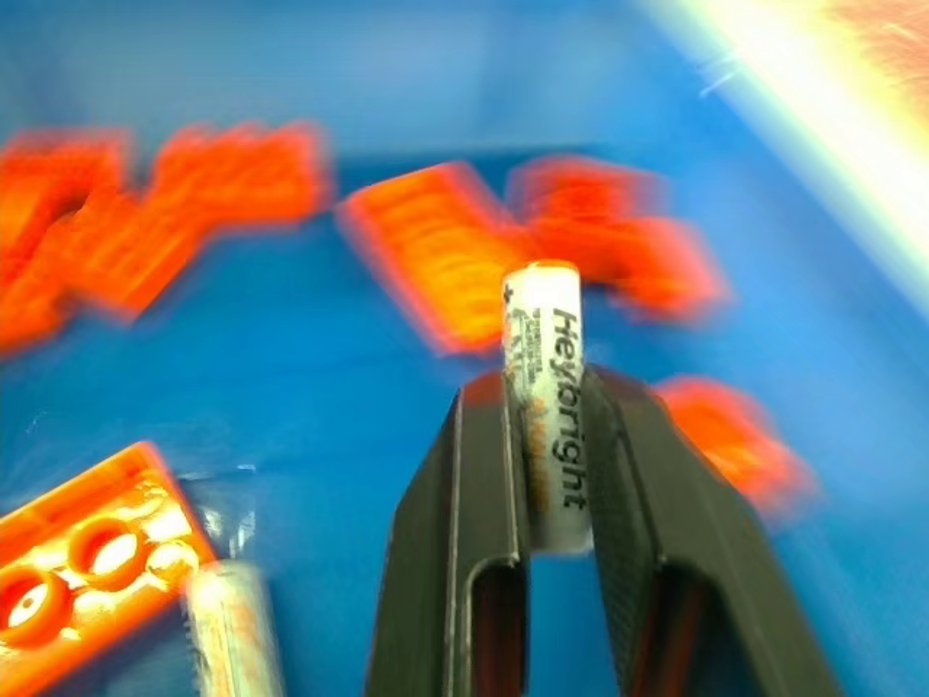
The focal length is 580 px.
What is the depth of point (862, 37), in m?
0.29
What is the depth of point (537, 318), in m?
0.10
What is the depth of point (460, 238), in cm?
16.6
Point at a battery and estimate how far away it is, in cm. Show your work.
Position in the image: (545, 402)
Endpoints: (539, 261), (553, 553)
Apparent size = √((553 - 539)² + (553 - 261)²) = 292 px
Actual size ≈ 4.8 cm
Distance = focal length × actual size / apparent size = 580 × 4.8 / 292 = 9.5 cm
